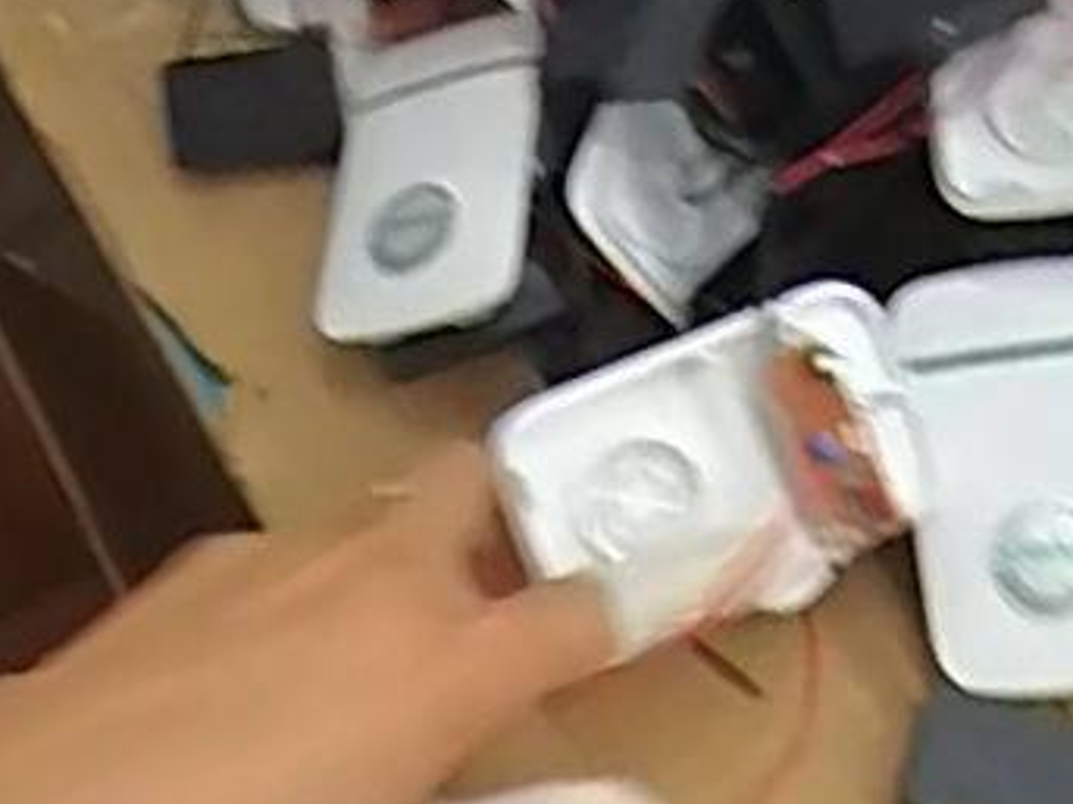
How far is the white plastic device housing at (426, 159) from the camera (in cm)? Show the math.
Endpoints: (443, 28), (413, 338)
Physical size ≈ 8.2 cm
Apparent size = √((443 − 413)² + (338 − 28)²) = 311 px
Focal length ≈ 1800 px
Depth = focal length × physical size ÷ apparent size = 1800 × 8.2 ÷ 311 = 47.5 cm
